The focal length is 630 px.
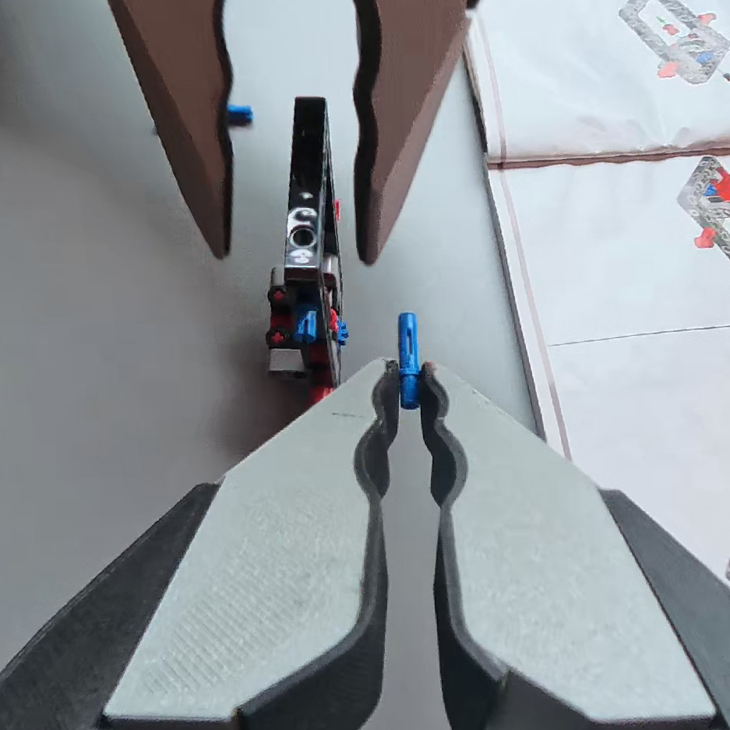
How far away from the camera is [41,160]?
0.903ft

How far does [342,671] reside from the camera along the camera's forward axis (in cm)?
6.6

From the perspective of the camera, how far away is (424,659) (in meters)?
0.185

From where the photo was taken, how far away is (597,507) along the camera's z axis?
0.088 meters

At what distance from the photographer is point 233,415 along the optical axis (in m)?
0.224

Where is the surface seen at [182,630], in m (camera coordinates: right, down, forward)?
(-0.021, 0.032, 0.072)

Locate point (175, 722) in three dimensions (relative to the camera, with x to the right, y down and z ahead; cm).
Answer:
(-1.9, 3.7, 6.2)

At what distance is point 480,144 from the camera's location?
0.907ft

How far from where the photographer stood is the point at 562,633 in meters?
0.069

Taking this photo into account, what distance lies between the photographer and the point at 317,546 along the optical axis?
0.273 ft

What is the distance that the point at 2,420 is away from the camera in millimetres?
225
